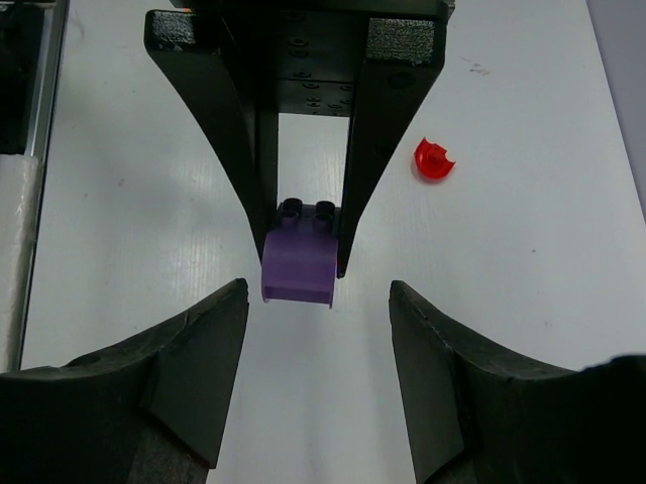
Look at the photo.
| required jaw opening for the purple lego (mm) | 31 |
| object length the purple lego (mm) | 47 |
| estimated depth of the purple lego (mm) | 172 |
